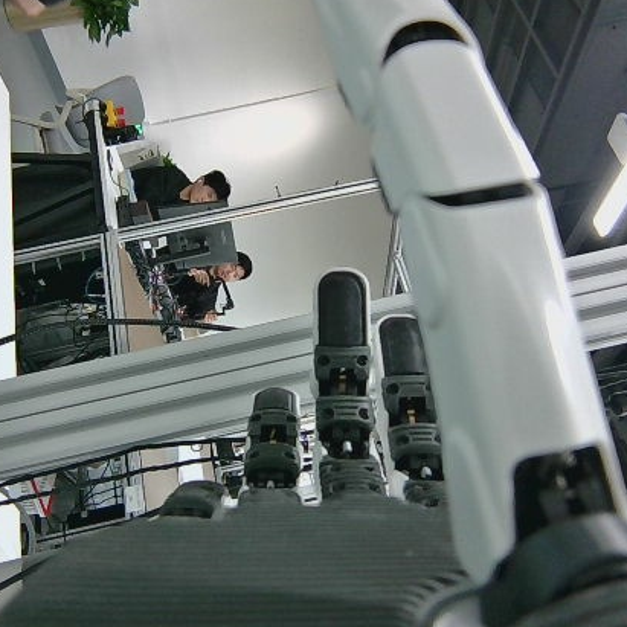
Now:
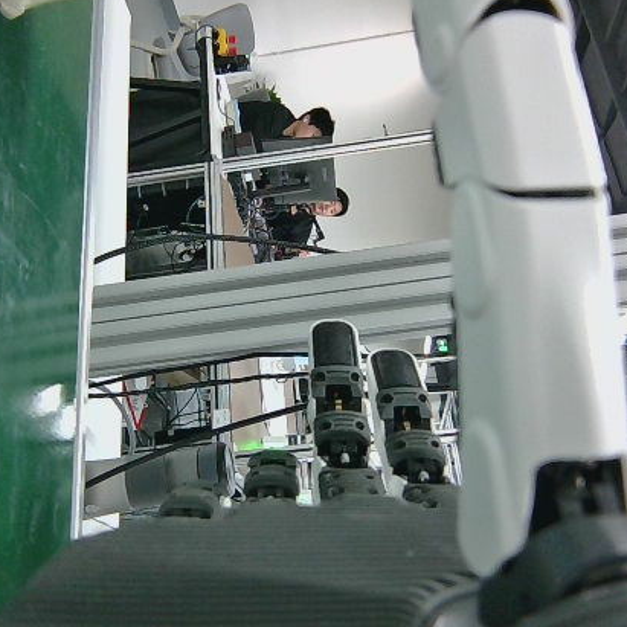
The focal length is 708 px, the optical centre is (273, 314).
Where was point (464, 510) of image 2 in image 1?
on the gripper
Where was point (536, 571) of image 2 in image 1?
on the gripper
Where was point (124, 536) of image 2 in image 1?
on the gripper
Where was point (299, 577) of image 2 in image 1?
on the gripper
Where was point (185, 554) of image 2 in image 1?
on the gripper
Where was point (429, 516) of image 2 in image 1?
on the gripper
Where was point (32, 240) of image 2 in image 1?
out of view
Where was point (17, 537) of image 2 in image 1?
out of view
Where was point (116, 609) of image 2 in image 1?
on the gripper
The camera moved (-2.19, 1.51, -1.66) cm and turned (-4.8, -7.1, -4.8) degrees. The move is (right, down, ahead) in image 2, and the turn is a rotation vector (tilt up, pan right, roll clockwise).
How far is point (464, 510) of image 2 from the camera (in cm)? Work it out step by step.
Same point in image 1: it moves with the camera, so can't triangulate
Depth by eye ≈ 8.1 cm
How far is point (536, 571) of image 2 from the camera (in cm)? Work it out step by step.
Same point in image 1: it moves with the camera, so can't triangulate
Depth by eye ≈ 7.2 cm
